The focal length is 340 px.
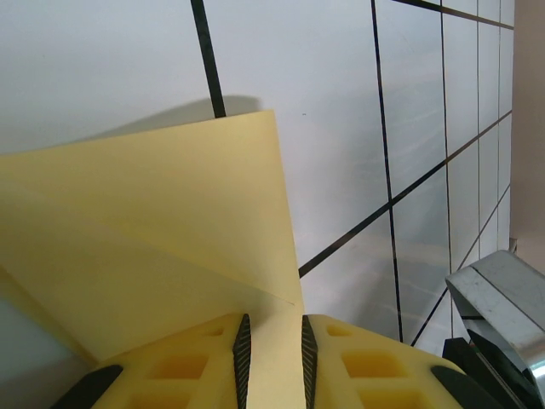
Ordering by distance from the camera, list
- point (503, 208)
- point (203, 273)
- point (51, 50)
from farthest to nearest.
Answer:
point (503, 208) → point (203, 273) → point (51, 50)

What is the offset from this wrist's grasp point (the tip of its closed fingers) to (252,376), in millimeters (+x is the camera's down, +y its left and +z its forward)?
(18, 7, 10)

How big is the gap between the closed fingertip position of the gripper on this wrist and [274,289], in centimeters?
1.6

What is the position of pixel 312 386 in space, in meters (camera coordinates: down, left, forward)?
(0.043, -0.010, 0.081)

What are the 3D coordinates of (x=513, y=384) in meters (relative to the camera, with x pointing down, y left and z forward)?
(0.063, -0.086, 0.119)

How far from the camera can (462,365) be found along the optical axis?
5.86 inches

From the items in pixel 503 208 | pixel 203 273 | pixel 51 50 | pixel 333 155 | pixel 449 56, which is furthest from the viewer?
pixel 503 208

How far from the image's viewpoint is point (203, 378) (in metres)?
0.061

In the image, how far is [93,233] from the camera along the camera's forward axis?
68 mm

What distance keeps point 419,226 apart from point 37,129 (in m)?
0.203

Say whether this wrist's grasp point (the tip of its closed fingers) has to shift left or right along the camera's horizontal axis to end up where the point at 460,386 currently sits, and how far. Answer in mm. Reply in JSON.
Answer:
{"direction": "right", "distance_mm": 31}

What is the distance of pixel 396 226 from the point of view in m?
0.184

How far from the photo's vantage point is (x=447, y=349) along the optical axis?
0.161 metres

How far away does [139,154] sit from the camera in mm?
74

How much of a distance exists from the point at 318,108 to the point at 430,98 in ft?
0.408

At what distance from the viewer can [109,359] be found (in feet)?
0.216

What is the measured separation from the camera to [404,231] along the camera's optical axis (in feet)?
0.633

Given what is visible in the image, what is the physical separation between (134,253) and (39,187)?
2.3 centimetres

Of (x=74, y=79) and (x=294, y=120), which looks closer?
(x=74, y=79)

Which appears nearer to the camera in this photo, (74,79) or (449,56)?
(74,79)

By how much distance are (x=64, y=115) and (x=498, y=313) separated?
0.404 ft

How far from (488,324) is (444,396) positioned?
0.195ft

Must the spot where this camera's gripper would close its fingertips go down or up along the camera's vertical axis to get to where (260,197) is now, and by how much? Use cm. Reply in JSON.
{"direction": "up", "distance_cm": 3.7}

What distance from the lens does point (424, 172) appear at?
21.2 cm

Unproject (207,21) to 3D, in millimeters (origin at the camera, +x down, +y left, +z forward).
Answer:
(-48, 17, 87)

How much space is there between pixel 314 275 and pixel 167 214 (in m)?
0.070

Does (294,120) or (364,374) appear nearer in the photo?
(364,374)
